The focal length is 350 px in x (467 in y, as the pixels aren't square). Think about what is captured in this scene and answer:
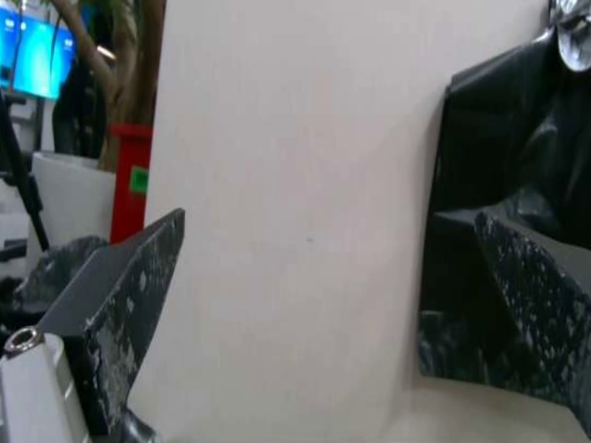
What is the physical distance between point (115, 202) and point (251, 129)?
1.294 feet

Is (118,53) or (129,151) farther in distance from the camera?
(118,53)

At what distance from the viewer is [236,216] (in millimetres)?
549

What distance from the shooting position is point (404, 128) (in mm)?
491

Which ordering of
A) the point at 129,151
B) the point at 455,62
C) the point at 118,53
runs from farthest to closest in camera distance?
the point at 118,53
the point at 129,151
the point at 455,62

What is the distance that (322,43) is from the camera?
0.51 m

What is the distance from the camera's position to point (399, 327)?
50.7 centimetres

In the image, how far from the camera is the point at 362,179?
50.6 centimetres

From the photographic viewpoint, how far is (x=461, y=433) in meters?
0.50

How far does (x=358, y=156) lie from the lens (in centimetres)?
50.5

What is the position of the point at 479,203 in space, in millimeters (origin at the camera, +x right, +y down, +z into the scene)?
(240, -18, 457)

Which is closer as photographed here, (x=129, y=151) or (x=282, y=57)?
(x=282, y=57)

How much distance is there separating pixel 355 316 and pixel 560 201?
0.28 meters

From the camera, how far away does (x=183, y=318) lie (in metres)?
0.58

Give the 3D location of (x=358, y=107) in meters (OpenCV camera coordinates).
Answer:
(0.091, -0.123, 0.502)

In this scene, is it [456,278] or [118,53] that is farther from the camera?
[118,53]

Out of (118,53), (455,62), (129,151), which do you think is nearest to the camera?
(455,62)

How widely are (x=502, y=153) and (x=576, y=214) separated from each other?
0.328 feet

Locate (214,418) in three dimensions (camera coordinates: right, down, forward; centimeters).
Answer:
(-13.2, 23.9, 57.4)

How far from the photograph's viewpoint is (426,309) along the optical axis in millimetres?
490

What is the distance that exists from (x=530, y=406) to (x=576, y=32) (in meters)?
0.37

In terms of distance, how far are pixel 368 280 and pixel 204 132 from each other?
11.99 inches

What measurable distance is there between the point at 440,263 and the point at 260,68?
0.34 metres
